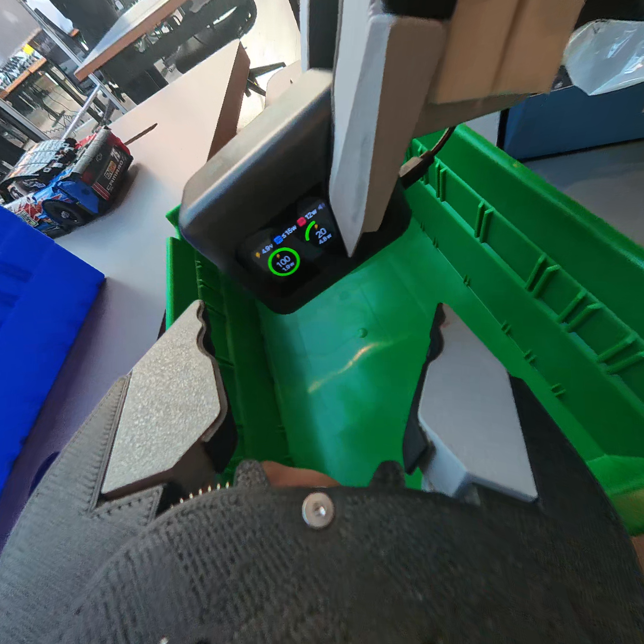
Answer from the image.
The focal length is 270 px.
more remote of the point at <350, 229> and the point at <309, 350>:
point at <309, 350>
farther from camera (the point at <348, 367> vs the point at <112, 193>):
point at <112, 193>
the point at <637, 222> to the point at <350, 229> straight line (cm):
23.2
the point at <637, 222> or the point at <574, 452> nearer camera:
point at <574, 452>
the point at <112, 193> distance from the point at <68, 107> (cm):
559.8
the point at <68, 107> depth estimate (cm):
385.1
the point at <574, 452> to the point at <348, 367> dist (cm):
16.4
